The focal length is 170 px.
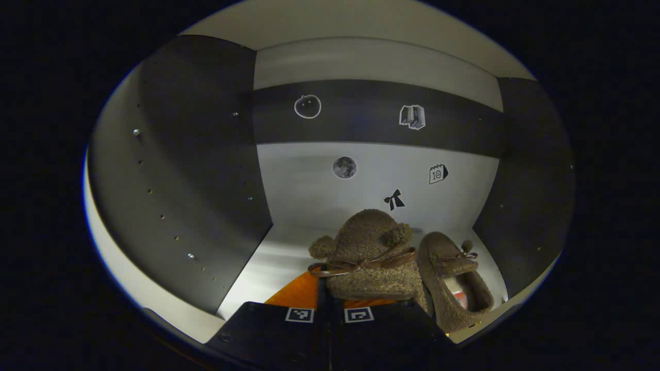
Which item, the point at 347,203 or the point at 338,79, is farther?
the point at 347,203

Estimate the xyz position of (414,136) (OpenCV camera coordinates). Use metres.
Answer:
(0.140, -0.096, 0.232)

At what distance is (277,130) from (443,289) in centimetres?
36.4

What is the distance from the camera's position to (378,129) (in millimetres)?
236

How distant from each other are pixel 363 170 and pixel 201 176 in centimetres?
24.2

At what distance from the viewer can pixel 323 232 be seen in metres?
0.34

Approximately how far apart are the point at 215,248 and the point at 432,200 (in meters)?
0.38

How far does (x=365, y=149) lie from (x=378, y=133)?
3.7cm

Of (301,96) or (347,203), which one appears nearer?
(301,96)

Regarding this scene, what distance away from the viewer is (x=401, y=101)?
8.18 inches

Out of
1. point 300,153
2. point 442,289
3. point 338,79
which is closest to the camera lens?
point 442,289

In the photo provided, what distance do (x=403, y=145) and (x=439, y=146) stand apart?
0.07m

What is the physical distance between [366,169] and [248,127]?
0.22m

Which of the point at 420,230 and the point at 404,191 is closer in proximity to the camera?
the point at 404,191

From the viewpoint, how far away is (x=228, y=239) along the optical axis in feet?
0.67

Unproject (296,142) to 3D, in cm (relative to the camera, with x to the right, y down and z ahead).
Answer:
(-5.5, -8.7, 26.3)

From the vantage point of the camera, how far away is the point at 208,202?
16.7 centimetres

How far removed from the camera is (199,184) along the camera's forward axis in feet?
0.49

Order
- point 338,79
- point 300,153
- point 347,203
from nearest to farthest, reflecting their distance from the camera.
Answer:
point 338,79, point 300,153, point 347,203

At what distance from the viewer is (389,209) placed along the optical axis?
30.4cm

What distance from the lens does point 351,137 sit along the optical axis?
0.25 m

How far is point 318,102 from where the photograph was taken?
226 millimetres

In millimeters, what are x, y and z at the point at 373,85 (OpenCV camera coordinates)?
(67, -179, 202)
